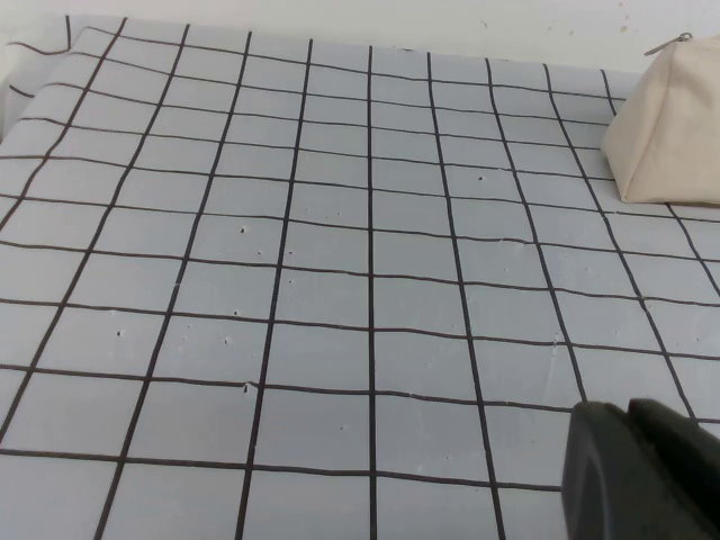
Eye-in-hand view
Question: the pencil case near x=669, y=125 further than 23 cm from cam
Answer yes or no.
Answer: Yes

Question: Give the depth of the surface at x=280, y=116 relative to the camera.
Answer: Depth: 55.3 cm.

Question: Tell me the distance between the camera and the surface at x=287, y=187.
Answer: The camera is 48.3 cm from the surface at x=287, y=187.

Question: whats closer to the camera the surface at x=692, y=170 or the surface at x=215, y=284
Answer: The surface at x=215, y=284 sits closer.

Question: Need depth of the surface at x=525, y=383 from the camera.
Answer: About 37.7 cm.

Question: For this image, determine the depth of the surface at x=360, y=421.
Answer: 34.6 cm or so.

Question: How far is the surface at x=393, y=365 from me, looking through this camera?
Answer: Roughly 37.5 cm from the viewpoint.

